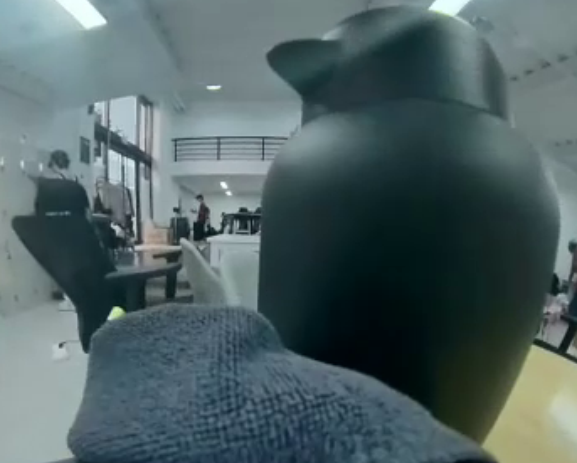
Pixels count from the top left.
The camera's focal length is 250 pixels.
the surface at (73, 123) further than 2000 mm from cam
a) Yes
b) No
a) Yes
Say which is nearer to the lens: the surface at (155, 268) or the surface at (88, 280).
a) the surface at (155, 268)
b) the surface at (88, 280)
a) the surface at (155, 268)
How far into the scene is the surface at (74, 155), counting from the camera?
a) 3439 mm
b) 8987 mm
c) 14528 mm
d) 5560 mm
a) 3439 mm
